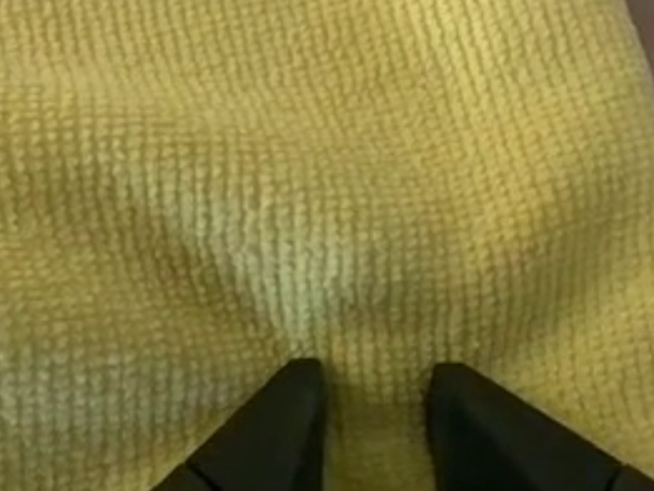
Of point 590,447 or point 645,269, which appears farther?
point 645,269

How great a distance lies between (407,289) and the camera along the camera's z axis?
0.104 metres

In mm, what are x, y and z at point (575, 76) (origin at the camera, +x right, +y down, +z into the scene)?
(33, -22, 109)

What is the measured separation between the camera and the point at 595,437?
102mm

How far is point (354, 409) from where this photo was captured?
0.106 meters

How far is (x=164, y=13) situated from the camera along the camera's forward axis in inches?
4.72

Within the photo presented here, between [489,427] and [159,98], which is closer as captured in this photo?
[489,427]

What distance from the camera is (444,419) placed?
0.309 feet

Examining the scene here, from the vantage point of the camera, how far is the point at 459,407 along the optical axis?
0.091 m

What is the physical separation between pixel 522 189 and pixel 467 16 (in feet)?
0.088

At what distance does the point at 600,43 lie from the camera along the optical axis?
0.109 meters

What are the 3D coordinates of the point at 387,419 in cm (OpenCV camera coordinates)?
(0.8, 2.3, 10.6)

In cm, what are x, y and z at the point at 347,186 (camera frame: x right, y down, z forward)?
(0.3, -0.8, 10.7)

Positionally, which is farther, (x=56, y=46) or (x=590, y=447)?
(x=56, y=46)

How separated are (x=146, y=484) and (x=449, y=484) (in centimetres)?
3.9

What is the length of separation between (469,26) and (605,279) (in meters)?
0.040

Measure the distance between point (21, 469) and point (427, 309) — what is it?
0.181 feet

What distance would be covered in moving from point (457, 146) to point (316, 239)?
2.5 centimetres

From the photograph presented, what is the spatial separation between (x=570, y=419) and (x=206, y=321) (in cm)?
4.8

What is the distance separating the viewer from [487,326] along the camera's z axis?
10.6 cm

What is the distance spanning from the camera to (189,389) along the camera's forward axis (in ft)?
0.341
